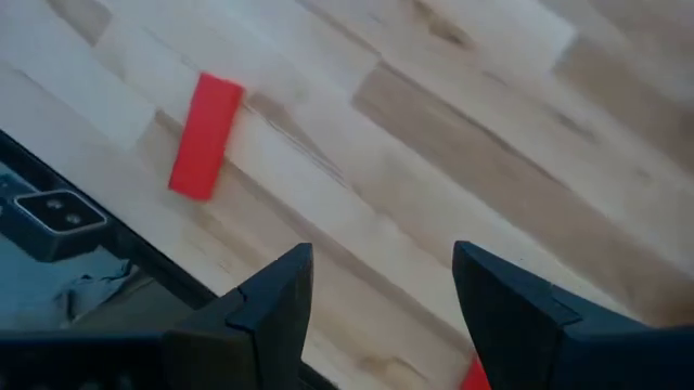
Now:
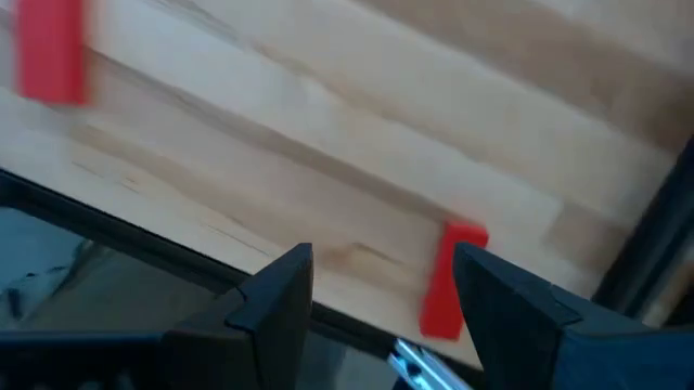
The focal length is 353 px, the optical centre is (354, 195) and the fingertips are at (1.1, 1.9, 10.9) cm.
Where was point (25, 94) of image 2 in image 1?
[171, 186]
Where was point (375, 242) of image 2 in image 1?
[411, 359]
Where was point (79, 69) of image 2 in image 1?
[219, 178]
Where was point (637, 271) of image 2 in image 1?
out of view
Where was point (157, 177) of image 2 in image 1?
[249, 266]
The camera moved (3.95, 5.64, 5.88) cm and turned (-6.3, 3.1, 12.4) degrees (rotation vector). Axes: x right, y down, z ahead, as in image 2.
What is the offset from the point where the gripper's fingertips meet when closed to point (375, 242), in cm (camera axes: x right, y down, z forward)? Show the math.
Match in image 1: (411, 359)
Lens distortion: small
Without the rotation = (411, 359) rotated by (6.3, -3.1, -12.4) degrees = (418, 300)
Disparity in y = 300 - 242 = 58 px
Pixels from centre = 300 - 195 = 105 px
Depth = (focal length × move down - pixels from centre × move ahead) / disparity = (353 × 5.64 - 105 × 5.88) / 58 = (1990.92 - 617.4) / 58 = 1373.52 / 58 = 23.7 cm
Right of the camera = (x - centre x) × depth / focal length = (375 - 354) × 23.7 / 353 = 1.4 cm
Down from the camera = (y - centre y) × depth / focal length = (242 - 195) × 23.7 / 353 = 3.2 cm
From the fingertips = (right, down, depth) - fingertips = (1.4, 3.2, 23.7) - (1.1, 1.9, 10.9) = (0.3, 1.3, 12.8) cm
Between the fingers? no
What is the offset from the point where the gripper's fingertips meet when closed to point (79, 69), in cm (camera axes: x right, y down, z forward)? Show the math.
Match in image 1: (219, 178)
Lens distortion: small
Without the rotation = (219, 178) rotated by (6.3, -3.1, -12.4) degrees = (191, 171)
Disparity in x = 191 - 79 = 112 px
Pixels from centre = 191 - 354 = -163 px
Depth = (focal length × move right - pixels from centre × move ahead) / disparity = (353 × 3.95 - (-163) × 5.88) / 112 = (1394.35 - (-958.44)) / 112 = 2352.79 / 112 = 21.0 cm
Right of the camera ≈ -16.6 cm
Down from the camera ≈ -7.6 cm
From the fingertips = (right, down, depth) - fingertips = (-16.6, -7.6, 21.0) - (1.1, 1.9, 10.9) = (-17.7, -9.5, 10.1) cm
Between the fingers? no
